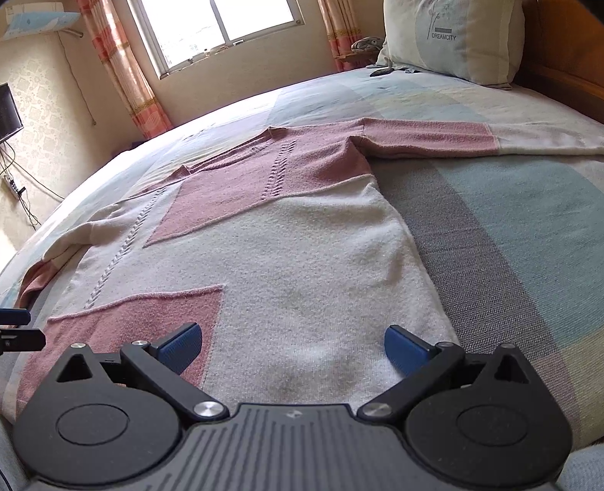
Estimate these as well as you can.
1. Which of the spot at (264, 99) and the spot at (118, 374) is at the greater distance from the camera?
the spot at (264, 99)
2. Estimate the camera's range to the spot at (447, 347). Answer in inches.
~3.3 inches
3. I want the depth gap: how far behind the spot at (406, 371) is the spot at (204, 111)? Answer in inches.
~87.8 inches
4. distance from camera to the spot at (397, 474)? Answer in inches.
~1.4 inches
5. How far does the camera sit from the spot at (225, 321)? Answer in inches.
~7.4 inches
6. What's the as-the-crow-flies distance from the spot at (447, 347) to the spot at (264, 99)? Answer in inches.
~48.0 inches
